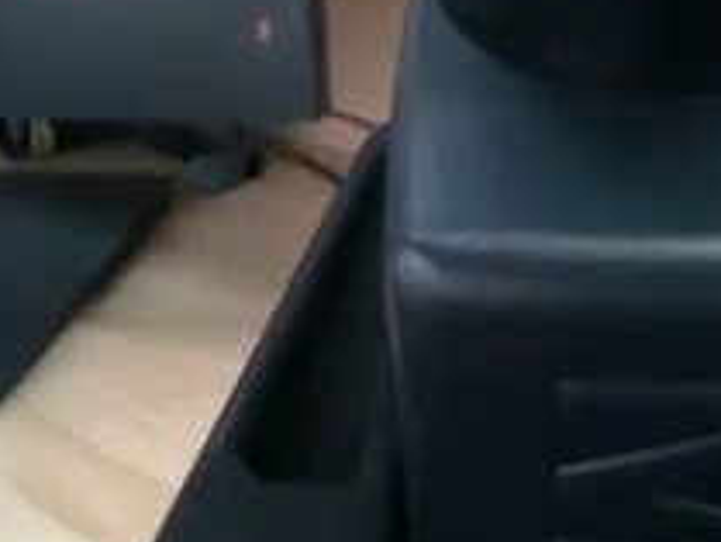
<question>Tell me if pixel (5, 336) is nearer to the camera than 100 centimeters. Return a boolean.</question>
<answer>True</answer>
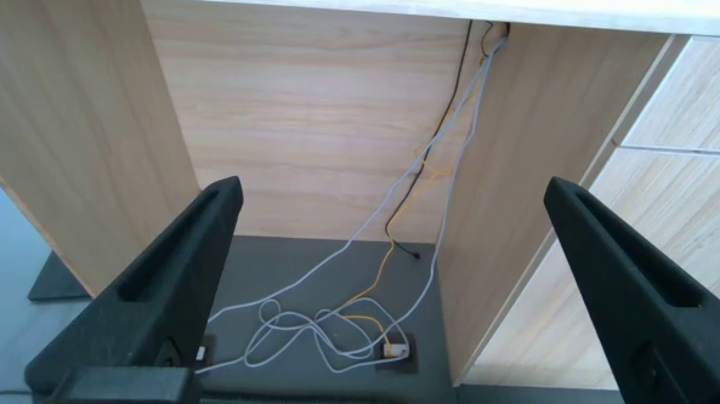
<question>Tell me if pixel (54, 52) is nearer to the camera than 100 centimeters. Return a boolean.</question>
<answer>True</answer>
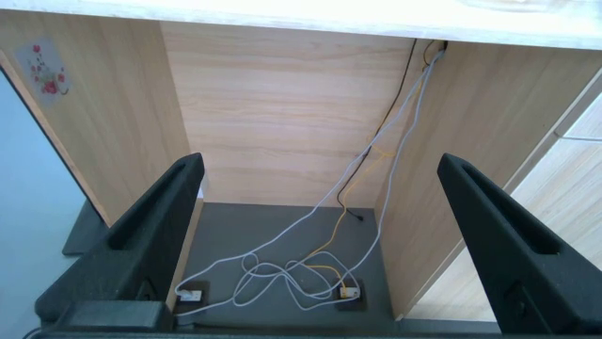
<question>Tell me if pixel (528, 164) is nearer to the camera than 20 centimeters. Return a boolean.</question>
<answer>False</answer>
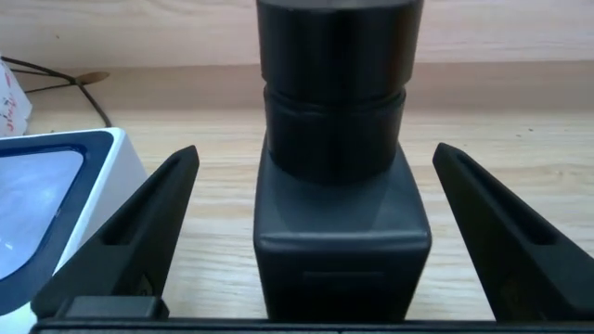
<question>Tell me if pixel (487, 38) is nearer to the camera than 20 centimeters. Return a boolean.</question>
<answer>False</answer>
